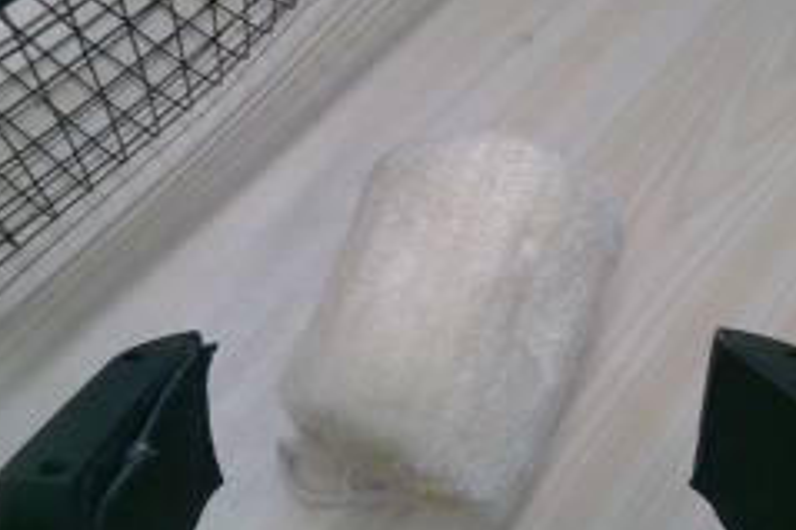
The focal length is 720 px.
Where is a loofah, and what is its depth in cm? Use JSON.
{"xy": [431, 365], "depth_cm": 14.5}
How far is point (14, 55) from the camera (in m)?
0.23
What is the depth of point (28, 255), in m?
0.21
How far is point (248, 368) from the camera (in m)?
0.20
